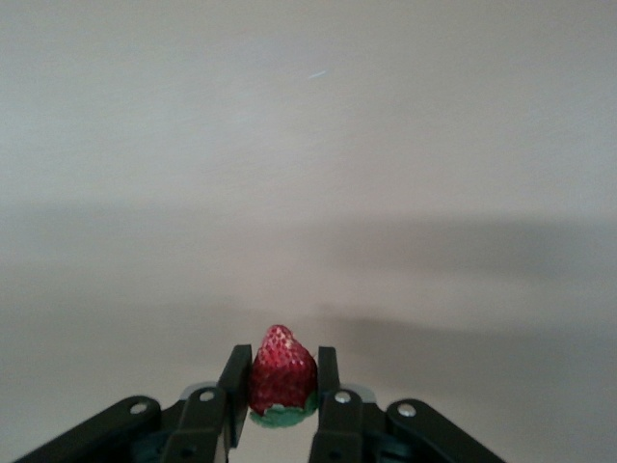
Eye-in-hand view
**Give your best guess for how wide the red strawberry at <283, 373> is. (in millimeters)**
24

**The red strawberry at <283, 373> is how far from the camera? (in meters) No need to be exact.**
0.13

